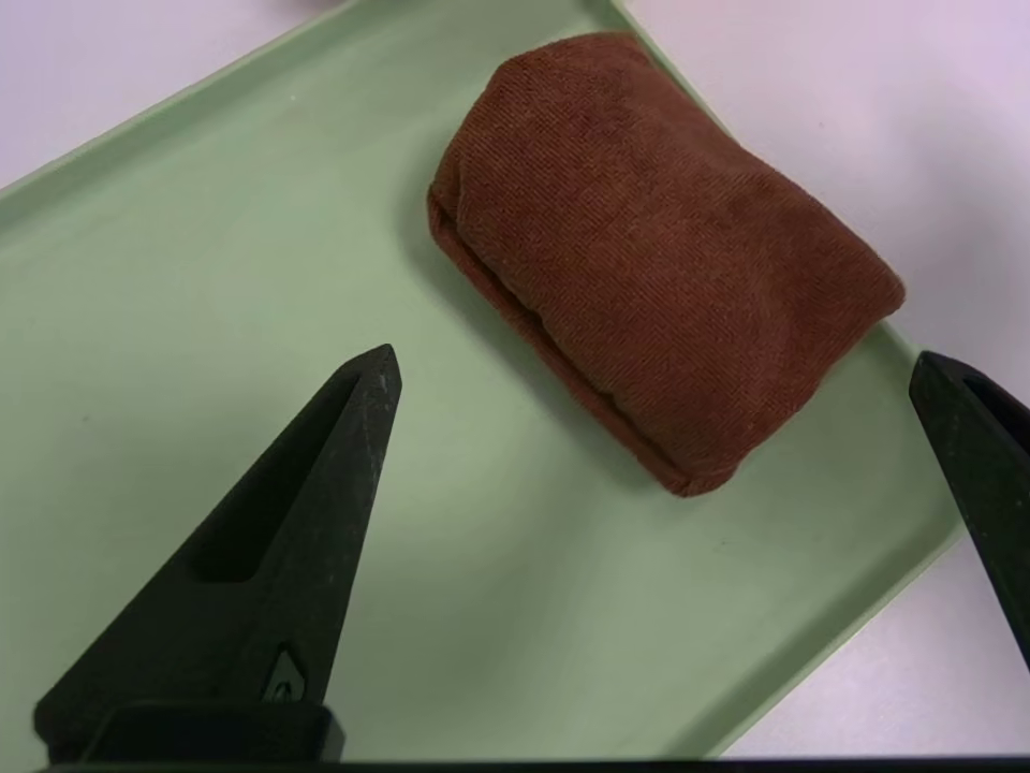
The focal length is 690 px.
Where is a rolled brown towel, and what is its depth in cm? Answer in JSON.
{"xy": [658, 247], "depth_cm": 17.8}
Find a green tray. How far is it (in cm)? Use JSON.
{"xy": [111, 323], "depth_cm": 22.0}
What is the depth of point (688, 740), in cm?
21.1
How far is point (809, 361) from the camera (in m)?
0.178
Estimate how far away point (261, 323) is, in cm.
22.5
